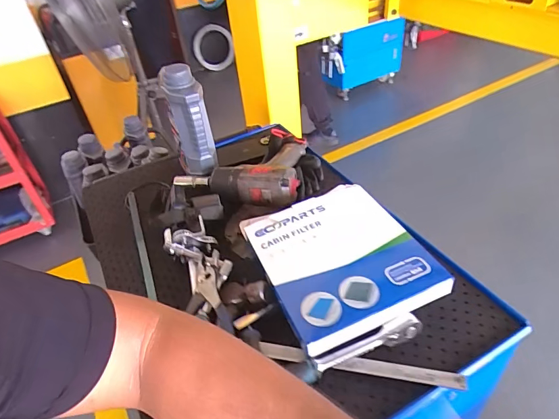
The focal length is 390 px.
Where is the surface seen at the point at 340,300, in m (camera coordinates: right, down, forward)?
(0.077, 0.114, 0.496)

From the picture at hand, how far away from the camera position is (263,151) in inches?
34.47

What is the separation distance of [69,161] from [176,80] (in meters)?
0.533

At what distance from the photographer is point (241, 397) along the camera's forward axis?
28.5 centimetres

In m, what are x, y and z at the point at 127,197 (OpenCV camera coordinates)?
(-0.305, -0.024, 0.792)

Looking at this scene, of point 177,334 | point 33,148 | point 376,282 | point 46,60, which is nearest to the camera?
point 177,334

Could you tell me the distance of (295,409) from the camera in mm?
283

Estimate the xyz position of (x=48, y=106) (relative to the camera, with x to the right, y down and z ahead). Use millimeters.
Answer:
(-1314, -586, 2241)

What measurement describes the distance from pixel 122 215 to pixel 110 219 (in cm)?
2.4

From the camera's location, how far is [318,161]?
0.761 meters

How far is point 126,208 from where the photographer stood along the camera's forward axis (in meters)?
0.770

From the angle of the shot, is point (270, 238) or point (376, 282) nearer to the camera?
point (376, 282)

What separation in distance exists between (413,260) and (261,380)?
0.992 feet

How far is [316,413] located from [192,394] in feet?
0.299

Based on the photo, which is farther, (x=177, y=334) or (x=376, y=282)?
(x=376, y=282)

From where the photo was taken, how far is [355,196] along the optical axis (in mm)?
632

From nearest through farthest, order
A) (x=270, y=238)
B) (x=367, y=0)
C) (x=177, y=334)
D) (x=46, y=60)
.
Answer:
(x=177, y=334)
(x=270, y=238)
(x=367, y=0)
(x=46, y=60)

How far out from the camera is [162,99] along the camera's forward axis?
2.154 meters

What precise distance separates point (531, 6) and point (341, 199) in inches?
37.67

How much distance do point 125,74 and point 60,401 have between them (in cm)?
210.6

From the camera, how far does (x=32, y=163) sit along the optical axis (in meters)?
2.322

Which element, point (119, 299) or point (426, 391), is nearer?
point (119, 299)

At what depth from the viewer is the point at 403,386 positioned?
1.497ft
